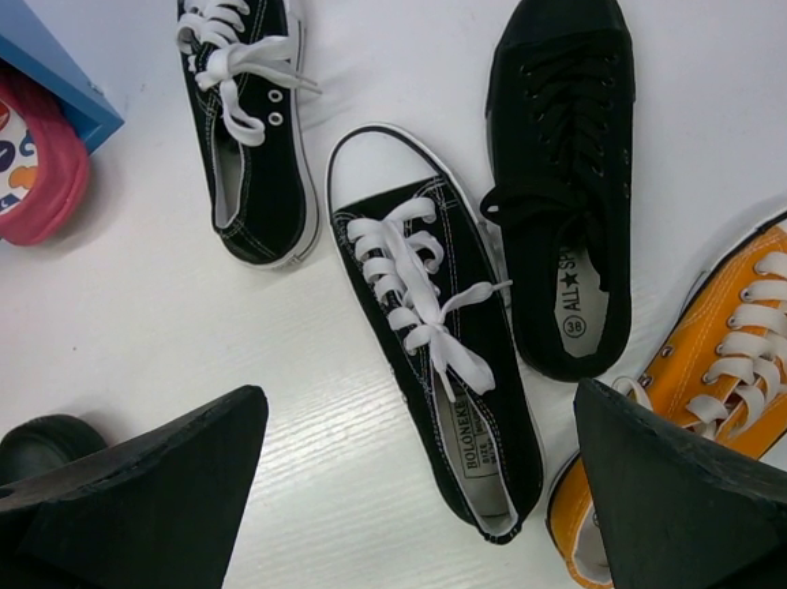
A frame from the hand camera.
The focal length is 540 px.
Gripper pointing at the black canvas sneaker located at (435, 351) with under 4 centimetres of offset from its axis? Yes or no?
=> No.
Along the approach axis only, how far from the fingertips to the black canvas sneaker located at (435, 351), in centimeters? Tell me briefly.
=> 7.1 centimetres more.
